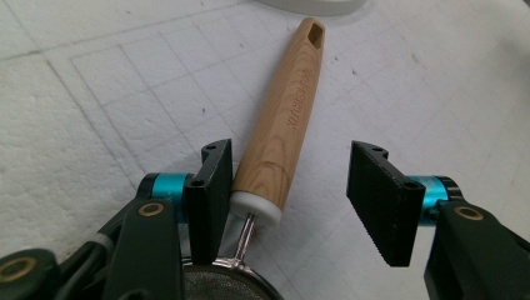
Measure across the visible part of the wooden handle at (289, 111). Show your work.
Physical size ≈ 2.1 cm
Edges: (264, 103), (308, 117)
Size in the image = sqrt((308 - 264)^2 + (117 - 103)^2) = 46 px
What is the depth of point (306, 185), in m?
0.124
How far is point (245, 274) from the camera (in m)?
0.075
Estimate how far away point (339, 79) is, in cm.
16.5
